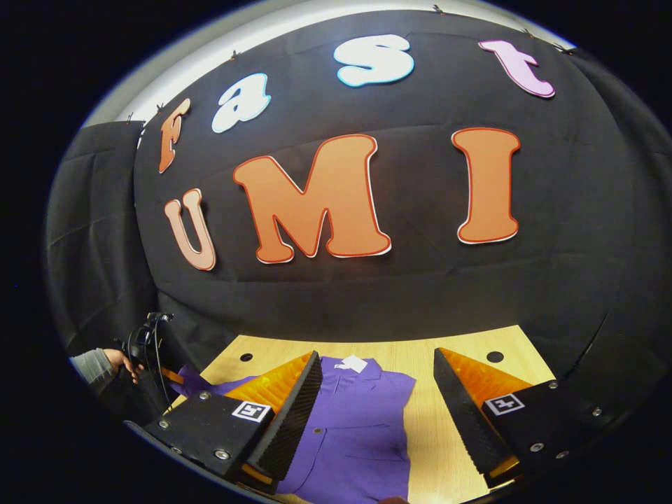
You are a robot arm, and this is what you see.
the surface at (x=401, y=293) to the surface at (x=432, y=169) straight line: 36.0 centimeters
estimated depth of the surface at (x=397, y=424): 33.4 centimeters
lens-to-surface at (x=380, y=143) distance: 40.8 centimeters
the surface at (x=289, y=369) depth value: 12.0 centimeters
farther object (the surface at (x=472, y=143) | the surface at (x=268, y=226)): The surface at (x=268, y=226)
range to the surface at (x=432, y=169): 40.3 centimeters
